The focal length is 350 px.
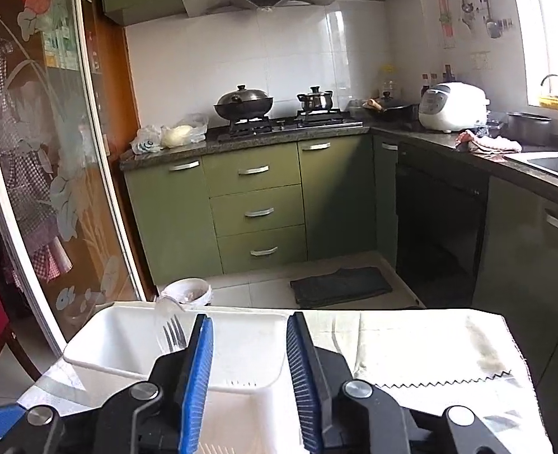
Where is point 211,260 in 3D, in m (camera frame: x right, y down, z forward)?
(-0.366, 0.184, 1.856)

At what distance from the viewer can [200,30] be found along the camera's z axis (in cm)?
188.8

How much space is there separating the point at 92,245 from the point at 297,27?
1786mm

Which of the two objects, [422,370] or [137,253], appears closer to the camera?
[422,370]

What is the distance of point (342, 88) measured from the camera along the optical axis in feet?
7.03

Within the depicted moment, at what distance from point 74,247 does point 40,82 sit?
59.1 cm

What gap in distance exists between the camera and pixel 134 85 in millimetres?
1940

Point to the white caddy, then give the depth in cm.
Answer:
(114, 350), 22.5 cm

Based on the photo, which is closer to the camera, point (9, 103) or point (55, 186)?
point (9, 103)

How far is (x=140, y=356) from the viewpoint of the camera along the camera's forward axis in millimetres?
238

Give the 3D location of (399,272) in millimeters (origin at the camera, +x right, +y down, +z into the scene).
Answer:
(621, 226, 1680)

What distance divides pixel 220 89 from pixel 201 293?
126.0 cm

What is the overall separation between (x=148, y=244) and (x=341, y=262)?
1095 millimetres

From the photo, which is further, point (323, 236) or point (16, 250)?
point (323, 236)

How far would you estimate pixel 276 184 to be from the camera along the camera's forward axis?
5.716 feet

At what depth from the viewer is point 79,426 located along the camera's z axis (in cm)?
5.9

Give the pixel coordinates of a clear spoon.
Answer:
(167, 307)

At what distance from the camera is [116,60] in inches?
66.34

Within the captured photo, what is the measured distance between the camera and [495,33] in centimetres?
121.2
